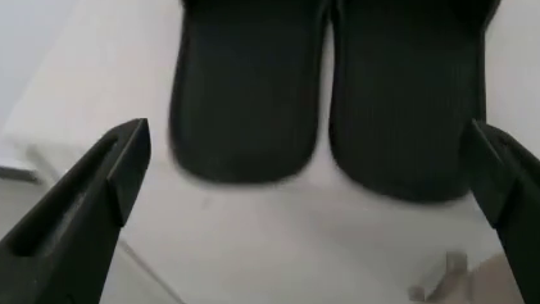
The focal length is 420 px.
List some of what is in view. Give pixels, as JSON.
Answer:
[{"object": "white cabinet", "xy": [294, 270]}]

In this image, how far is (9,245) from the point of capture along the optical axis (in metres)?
0.075

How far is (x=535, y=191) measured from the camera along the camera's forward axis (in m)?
0.091

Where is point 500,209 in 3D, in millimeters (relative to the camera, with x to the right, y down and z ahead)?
(57, 14, 101)

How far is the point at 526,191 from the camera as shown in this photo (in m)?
0.093

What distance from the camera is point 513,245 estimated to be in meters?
0.098

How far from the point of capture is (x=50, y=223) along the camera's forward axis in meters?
0.083

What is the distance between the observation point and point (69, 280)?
77 millimetres

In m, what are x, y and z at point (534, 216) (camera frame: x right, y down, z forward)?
(0.058, 0.014, 0.090)

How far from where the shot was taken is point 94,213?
88 mm

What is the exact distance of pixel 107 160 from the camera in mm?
101
